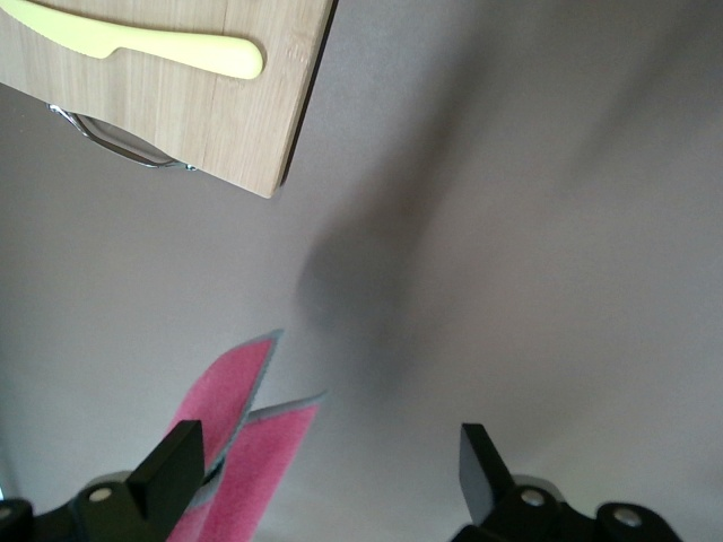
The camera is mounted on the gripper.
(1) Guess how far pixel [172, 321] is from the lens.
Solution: 437 millimetres
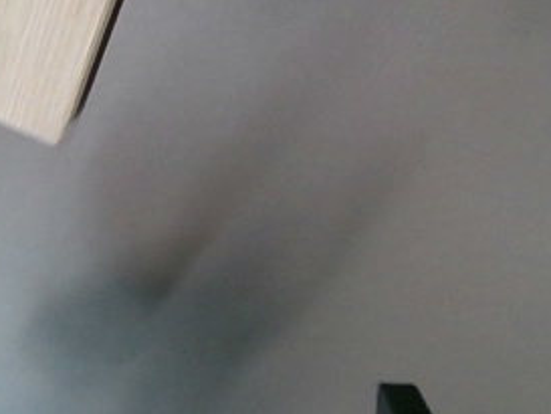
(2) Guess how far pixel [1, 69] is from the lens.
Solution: 322 millimetres
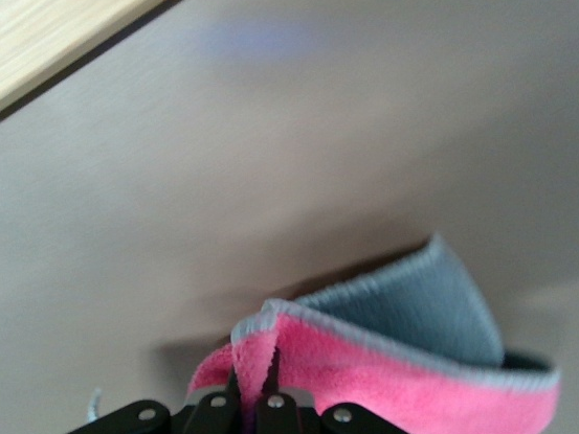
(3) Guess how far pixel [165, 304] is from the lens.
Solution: 182 millimetres
